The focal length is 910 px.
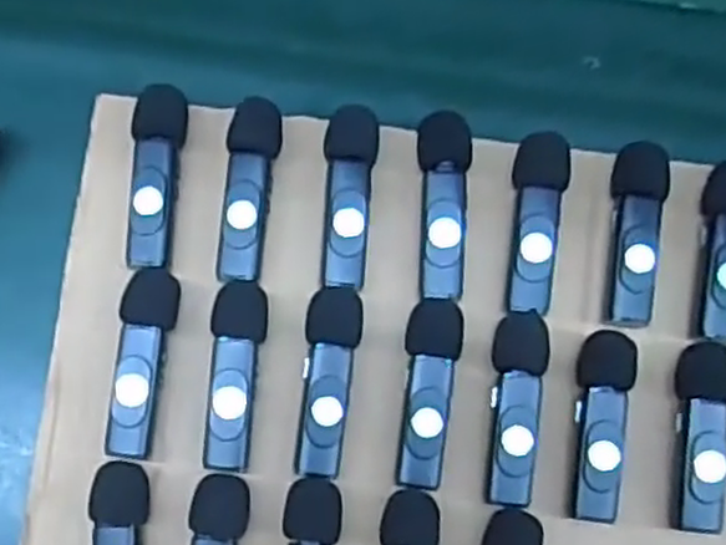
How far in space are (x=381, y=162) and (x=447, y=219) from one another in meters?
0.034

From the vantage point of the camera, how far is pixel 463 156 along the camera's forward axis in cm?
33.2

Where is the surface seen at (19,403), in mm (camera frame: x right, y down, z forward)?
(-122, 46, 308)

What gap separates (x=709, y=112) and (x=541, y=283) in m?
0.103

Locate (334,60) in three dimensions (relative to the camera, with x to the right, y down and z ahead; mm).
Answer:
(-12, -78, 347)

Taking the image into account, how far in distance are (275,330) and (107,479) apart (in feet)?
0.258

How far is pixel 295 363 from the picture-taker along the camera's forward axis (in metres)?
0.318

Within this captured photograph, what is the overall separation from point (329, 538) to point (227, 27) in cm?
19.2

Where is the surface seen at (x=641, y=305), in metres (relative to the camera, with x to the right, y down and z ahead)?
(0.097, 0.012, 0.328)

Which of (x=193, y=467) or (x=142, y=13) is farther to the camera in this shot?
(x=142, y=13)

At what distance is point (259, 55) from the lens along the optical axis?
34.6cm

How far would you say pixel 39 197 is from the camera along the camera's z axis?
1.068 feet

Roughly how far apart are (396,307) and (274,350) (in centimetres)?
4.6

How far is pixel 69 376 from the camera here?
1.011 feet

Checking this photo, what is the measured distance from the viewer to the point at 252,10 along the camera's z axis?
0.351m

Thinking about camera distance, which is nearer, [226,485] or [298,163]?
[226,485]

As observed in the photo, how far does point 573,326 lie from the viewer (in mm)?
336

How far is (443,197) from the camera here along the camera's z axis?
32.7 centimetres

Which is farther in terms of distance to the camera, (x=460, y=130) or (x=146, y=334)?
(x=460, y=130)

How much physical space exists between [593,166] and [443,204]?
0.063 metres

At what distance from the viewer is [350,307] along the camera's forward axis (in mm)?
315
